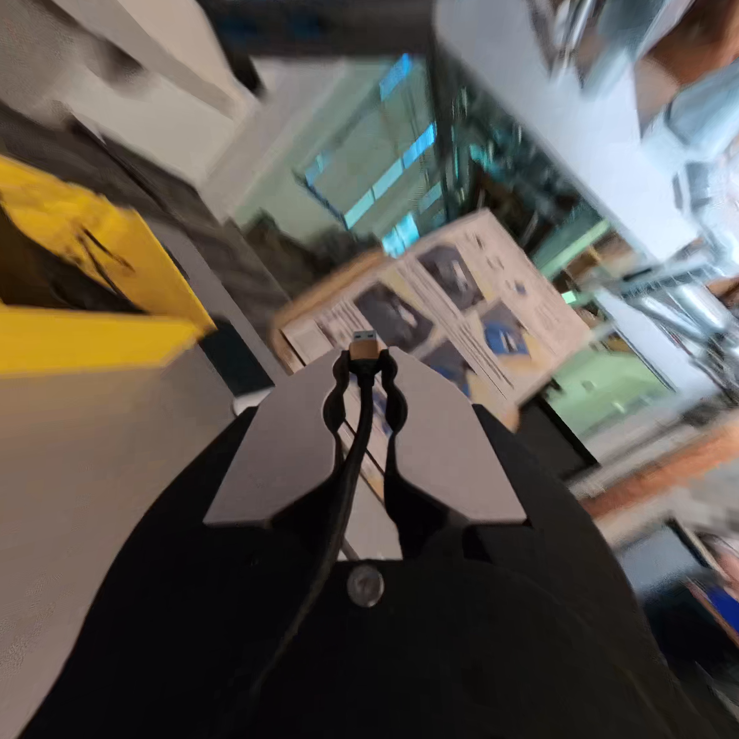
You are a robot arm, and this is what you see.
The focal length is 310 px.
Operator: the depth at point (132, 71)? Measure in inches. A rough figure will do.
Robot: 5 in
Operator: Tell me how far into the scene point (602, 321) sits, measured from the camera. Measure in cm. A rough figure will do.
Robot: 364 cm
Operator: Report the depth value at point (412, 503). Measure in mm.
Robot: 69 mm
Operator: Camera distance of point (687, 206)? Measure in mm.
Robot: 2018 mm
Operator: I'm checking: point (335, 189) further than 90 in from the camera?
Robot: Yes
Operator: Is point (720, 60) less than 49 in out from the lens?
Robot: No
